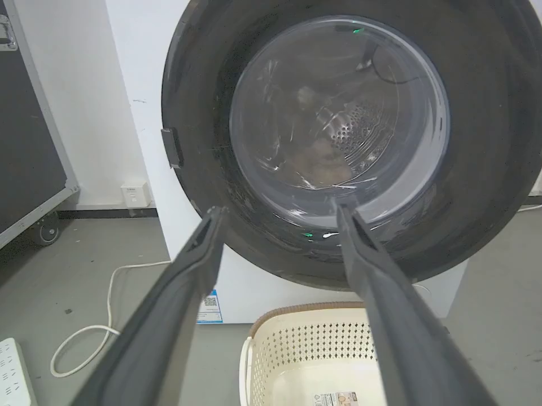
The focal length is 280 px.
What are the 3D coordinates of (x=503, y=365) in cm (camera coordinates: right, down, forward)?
(49.7, 35.0, 54.8)

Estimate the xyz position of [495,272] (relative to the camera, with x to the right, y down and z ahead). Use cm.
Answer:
(67.0, 20.9, 77.2)

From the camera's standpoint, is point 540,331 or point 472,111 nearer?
point 472,111

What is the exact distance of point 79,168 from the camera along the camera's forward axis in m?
1.137

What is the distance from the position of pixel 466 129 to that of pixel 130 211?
4.049ft

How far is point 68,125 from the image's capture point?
1.050 m

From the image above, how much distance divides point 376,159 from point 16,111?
1.111m

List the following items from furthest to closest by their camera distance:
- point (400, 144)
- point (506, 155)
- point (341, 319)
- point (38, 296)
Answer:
point (38, 296) > point (341, 319) > point (400, 144) > point (506, 155)

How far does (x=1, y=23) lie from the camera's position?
81.4 centimetres

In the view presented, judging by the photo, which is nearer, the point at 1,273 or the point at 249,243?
the point at 249,243

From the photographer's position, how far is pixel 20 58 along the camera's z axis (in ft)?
2.913

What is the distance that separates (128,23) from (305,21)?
0.805ft

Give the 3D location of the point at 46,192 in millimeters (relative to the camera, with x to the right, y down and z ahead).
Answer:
(-814, -40, 1021)

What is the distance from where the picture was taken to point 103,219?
4.083 ft

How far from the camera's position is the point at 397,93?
40.9cm

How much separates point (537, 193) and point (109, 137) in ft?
5.596

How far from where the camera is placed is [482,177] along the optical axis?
0.364 meters

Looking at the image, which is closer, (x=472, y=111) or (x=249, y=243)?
(x=472, y=111)

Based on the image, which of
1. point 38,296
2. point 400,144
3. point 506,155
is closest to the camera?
point 506,155

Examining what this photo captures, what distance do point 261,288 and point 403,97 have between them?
1.505 feet

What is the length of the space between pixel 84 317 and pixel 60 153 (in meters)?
0.668

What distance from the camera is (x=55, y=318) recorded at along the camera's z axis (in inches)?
30.29

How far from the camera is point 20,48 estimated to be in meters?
0.887
